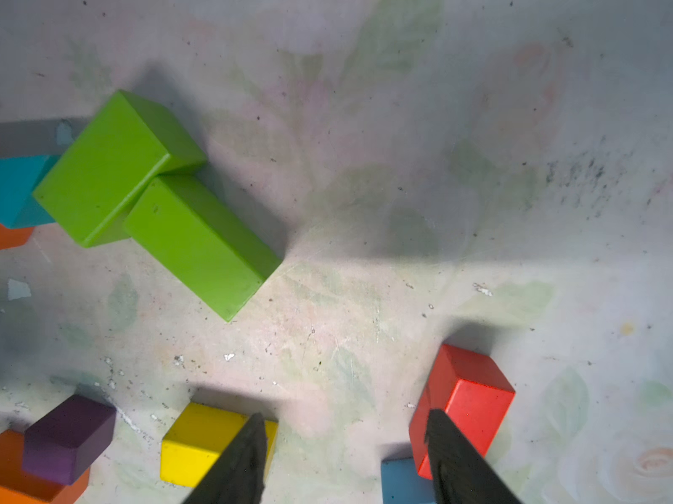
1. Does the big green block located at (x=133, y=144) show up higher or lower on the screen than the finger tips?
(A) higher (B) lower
A
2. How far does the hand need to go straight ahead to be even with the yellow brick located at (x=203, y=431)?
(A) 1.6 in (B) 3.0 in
A
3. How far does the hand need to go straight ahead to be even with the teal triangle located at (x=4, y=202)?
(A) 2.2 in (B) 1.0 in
A
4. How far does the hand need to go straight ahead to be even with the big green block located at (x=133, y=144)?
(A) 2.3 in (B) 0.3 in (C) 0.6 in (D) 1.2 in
A
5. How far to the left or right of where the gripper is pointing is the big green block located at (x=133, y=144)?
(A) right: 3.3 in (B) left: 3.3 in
B
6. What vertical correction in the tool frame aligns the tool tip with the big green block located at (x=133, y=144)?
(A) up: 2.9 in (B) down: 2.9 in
A
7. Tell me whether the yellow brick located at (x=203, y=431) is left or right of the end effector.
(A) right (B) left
B
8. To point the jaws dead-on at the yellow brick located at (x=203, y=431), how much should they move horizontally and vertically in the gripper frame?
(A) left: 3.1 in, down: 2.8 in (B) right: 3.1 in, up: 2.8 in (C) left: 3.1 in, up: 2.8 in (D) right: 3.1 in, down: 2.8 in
A
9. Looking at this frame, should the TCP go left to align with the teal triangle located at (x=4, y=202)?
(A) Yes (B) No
A
